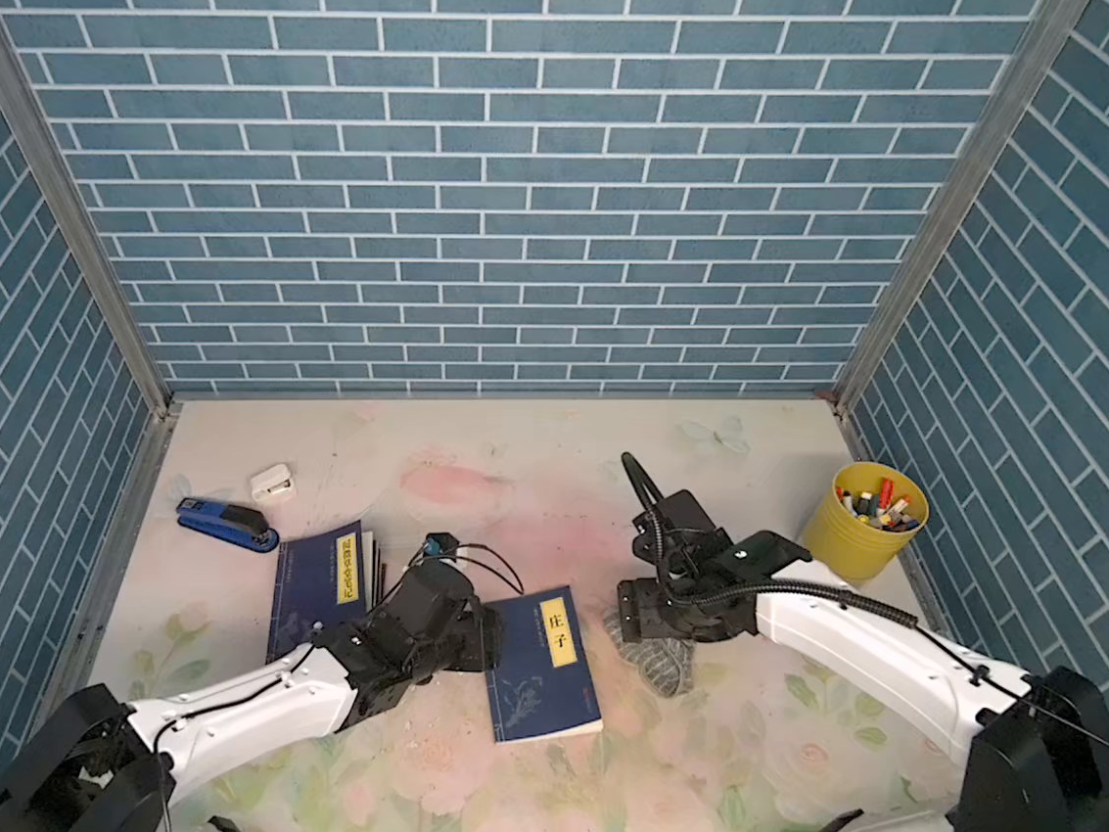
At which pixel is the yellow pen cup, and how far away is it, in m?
(838, 541), 0.916 m
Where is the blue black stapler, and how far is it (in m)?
(245, 526), 1.020 m
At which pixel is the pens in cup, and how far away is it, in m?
(880, 510), 0.959 m
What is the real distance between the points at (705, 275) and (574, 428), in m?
0.313
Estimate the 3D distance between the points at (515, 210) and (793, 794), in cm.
81.4
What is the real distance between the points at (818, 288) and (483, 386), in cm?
55.6
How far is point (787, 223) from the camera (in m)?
1.022
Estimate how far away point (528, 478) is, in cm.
112.7
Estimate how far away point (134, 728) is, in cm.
45.9
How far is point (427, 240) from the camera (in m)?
1.041
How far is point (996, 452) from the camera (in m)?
0.918
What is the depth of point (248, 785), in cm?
83.6
